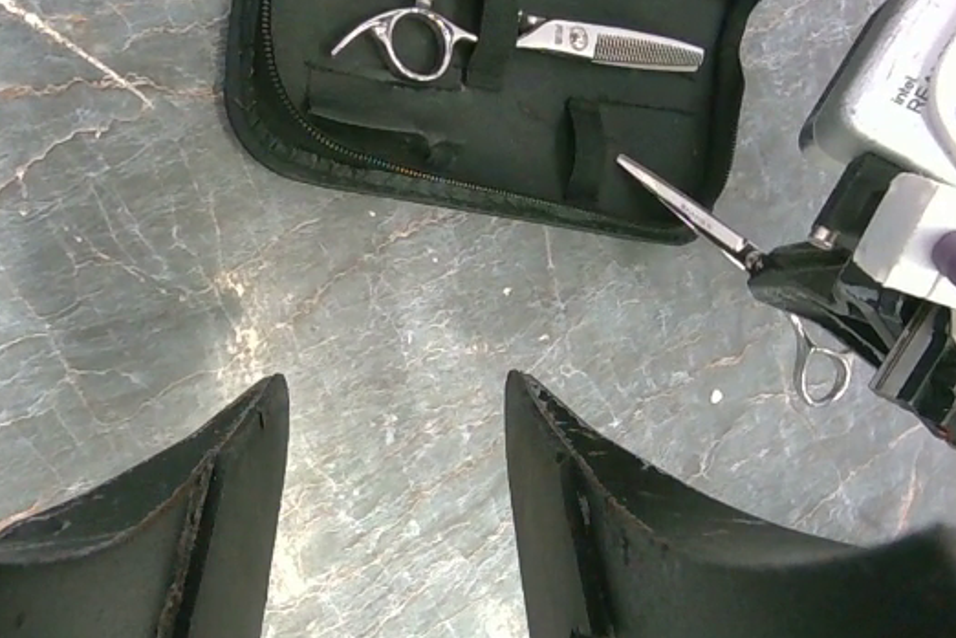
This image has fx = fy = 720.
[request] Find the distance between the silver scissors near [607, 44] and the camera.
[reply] 27.2 cm
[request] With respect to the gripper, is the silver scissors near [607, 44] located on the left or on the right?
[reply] right
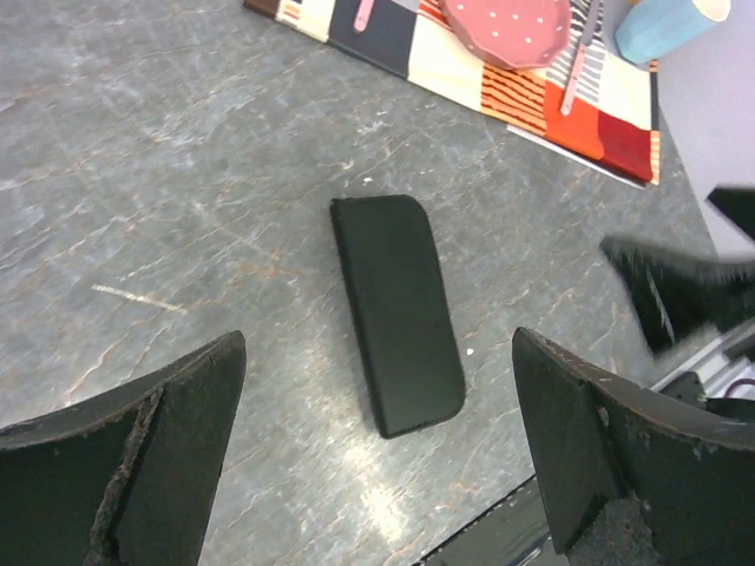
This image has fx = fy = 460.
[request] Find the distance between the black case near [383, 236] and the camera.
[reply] 42.9 cm
